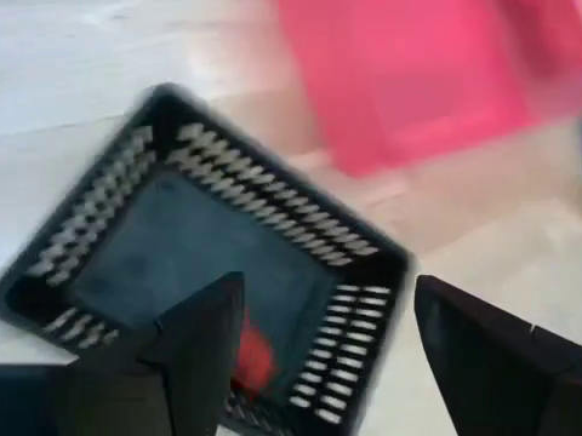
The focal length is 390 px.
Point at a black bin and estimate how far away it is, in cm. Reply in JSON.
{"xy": [187, 210], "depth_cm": 22.0}
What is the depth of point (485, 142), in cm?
34.3
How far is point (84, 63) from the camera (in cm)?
21.3
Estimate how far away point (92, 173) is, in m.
0.155
